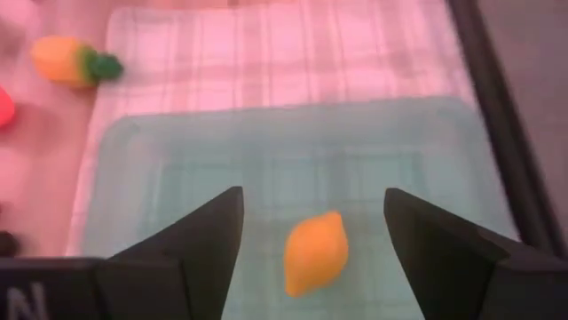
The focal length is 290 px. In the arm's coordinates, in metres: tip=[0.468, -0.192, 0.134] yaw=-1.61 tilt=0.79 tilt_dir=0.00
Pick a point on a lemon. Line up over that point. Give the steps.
Lemon: at (312, 253)
Spot straight below the gripper: (303, 243)
Gap right in the image ≈ 0.006 m
Gap up in the image ≈ -0.007 m
Image right, in the arm's axes = (cos(yaw), sin(yaw)) = (cos(-1.61), sin(-1.61)) = (-0.039, -0.999)
Image up, in the arm's axes = (-sin(yaw), cos(yaw)) = (0.999, -0.039)
Move = gap right · image right + gap up · image up = 0.006 · (-0.039, -0.999) + (-0.007) · (0.999, -0.039) = (-0.007, -0.006) m
Goal = tip + move = (0.468, -0.192) + (-0.007, -0.006) = (0.461, -0.198) m
Distance to move = √((-0.007)² + (-0.006)²) = 0.009 m
Lined up to begin with (within 0.02 m)? 0.009 < 0.02, so yes
